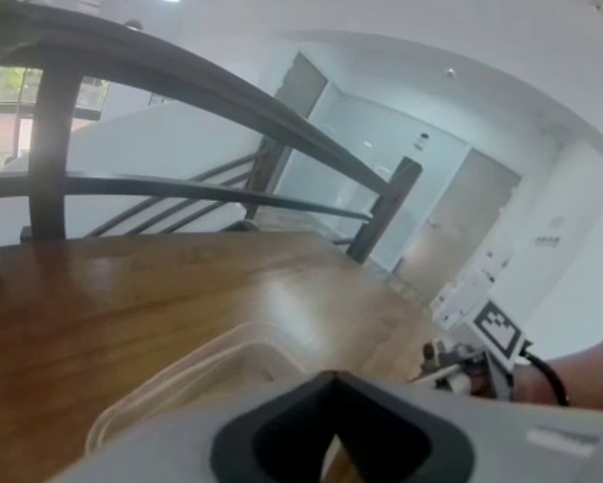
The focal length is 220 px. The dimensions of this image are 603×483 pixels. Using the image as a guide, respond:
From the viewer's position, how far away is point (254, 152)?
232.3 cm

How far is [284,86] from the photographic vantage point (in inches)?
124.60

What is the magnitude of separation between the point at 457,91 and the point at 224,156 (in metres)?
3.583

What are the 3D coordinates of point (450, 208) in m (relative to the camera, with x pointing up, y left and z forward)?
(0.604, -2.460, 3.129)

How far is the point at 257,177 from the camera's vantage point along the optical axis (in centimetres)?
244.2

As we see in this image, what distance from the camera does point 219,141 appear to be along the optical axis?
1.958 meters

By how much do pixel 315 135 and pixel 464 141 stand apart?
3.611 m

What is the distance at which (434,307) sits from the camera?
290.9 centimetres

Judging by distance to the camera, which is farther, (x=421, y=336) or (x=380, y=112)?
(x=380, y=112)

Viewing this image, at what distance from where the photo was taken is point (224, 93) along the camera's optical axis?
375 millimetres

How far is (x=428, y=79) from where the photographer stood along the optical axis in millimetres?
2809

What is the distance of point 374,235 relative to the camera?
174.0 centimetres

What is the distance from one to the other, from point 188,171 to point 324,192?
8.689ft

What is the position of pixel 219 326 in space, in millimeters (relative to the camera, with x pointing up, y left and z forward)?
(-100, 101, 244)

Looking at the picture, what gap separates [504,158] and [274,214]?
12.294ft

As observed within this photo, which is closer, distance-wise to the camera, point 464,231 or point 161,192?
point 161,192

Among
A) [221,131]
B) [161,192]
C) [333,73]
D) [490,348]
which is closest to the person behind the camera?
[490,348]

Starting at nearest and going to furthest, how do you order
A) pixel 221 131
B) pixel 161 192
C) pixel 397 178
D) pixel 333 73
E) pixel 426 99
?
pixel 161 192 → pixel 397 178 → pixel 221 131 → pixel 426 99 → pixel 333 73

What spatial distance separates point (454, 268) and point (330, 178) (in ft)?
9.033

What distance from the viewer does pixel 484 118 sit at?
8.087ft

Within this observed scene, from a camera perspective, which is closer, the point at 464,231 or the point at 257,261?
the point at 257,261

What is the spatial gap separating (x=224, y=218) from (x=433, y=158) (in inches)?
131.71

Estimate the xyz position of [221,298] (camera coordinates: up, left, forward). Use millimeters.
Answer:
(-77, 112, 286)
